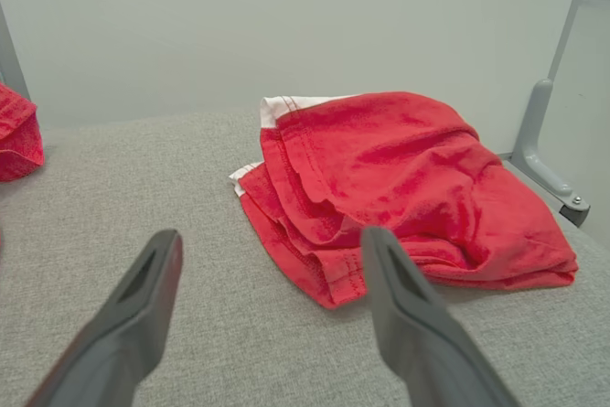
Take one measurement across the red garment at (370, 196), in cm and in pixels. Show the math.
Actual span ≈ 18.1 cm
Opposite edges: (244, 209), (521, 182)
Span in the image = √((521 - 244)² + (209 - 182)²) = 278 px
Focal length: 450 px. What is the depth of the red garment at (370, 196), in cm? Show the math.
Depth = focal length × actual span / span in the image = 450 × 18.1 / 278 = 29.3 cm
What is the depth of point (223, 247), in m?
0.277
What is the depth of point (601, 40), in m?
2.107
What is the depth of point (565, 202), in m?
0.884
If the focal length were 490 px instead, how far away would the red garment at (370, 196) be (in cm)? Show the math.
Depth = focal length × actual span / span in the image = 490 × 18.1 / 278 = 31.9 cm
